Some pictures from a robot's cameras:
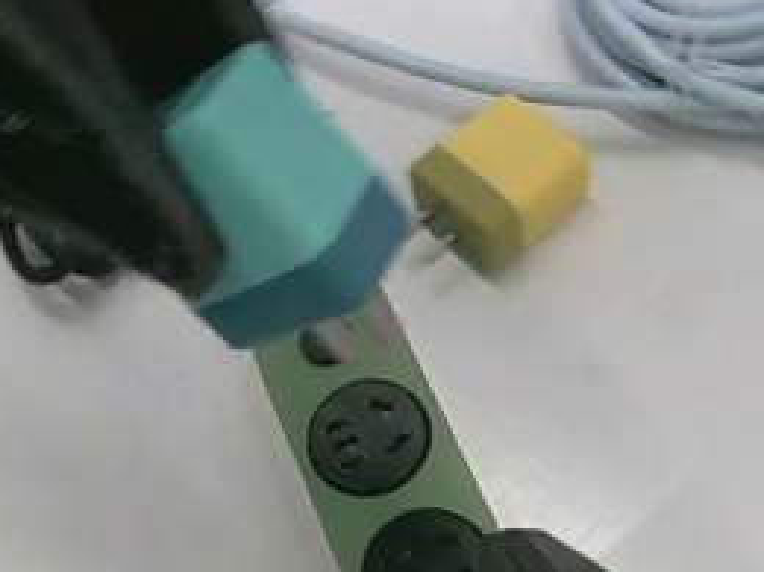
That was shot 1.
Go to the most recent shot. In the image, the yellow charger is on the right.
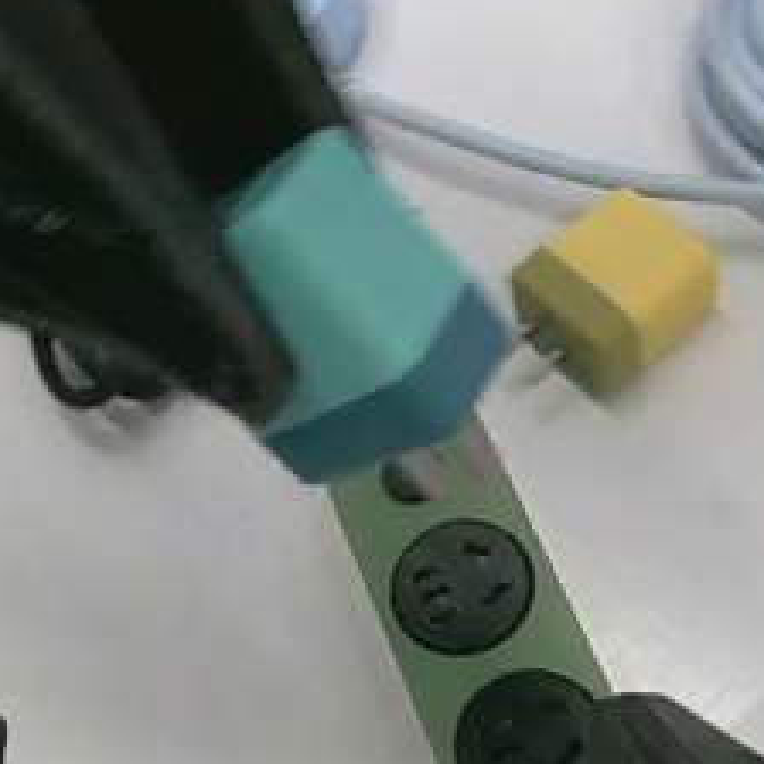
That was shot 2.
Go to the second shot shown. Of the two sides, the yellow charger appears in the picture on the right.
